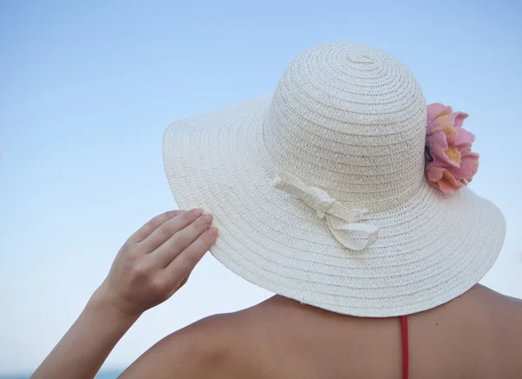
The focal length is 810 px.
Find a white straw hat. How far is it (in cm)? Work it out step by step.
Pixel: (333, 189)
Endpoints: (179, 121), (487, 269)
Size in the image = √((487 − 179)² + (269 − 121)²) = 342 px
Real size ≈ 39.4 cm
Depth = focal length × real size ÷ size in the image = 810 × 39.4 ÷ 342 = 93.3 cm
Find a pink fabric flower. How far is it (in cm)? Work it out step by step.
Pixel: (449, 149)
Endpoints: (442, 104), (453, 192)
Size in the image = √((453 − 442)² + (192 − 104)²) = 89 px
Real size ≈ 10.9 cm
Depth = focal length × real size ÷ size in the image = 810 × 10.9 ÷ 89 = 99.2 cm
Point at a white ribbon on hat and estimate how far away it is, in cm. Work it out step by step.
Pixel: (330, 212)
Endpoints: (277, 174), (374, 242)
Size in the image = √((374 − 277)² + (242 − 174)²) = 118 px
Real size ≈ 13.4 cm
Depth = focal length × real size ÷ size in the image = 810 × 13.4 ÷ 118 = 92.0 cm
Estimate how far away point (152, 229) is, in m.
0.886
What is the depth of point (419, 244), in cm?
94.8
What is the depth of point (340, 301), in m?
0.883
